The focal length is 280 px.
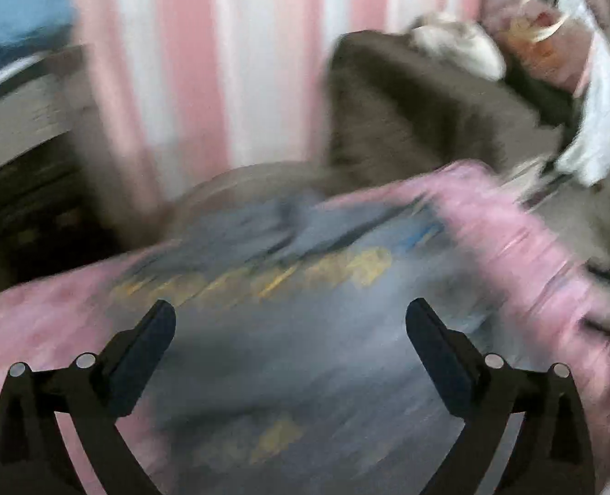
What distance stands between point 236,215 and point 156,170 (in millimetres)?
517

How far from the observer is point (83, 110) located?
1.203 ft

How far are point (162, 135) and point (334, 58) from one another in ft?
1.782

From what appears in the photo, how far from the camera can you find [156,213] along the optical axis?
83.6cm

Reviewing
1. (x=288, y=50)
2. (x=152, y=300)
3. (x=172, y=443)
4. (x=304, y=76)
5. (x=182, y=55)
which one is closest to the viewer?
(x=172, y=443)

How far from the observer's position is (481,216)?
41.6 cm

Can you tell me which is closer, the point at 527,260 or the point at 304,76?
the point at 527,260

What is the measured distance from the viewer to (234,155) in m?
0.811

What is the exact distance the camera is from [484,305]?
27.9cm

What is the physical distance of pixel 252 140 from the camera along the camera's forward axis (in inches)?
31.53

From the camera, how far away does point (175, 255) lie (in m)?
0.322

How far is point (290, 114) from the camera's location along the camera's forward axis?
789 mm

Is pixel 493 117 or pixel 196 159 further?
pixel 196 159

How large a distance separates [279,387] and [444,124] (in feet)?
1.756

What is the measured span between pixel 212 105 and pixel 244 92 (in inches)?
3.76

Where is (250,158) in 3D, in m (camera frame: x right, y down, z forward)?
(-0.171, -0.278, 0.844)

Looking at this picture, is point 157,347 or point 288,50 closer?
point 157,347

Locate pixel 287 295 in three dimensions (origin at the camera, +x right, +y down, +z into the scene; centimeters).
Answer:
(-1.9, 5.3, 31.1)

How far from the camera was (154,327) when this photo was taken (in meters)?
0.088

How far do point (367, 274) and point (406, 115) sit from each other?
1.354ft

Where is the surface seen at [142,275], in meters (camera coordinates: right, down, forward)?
(-0.193, 0.037, 0.299)

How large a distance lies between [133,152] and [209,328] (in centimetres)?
63.9

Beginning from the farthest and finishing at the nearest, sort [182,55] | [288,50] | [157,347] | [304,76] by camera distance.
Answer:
[304,76] → [288,50] → [182,55] → [157,347]
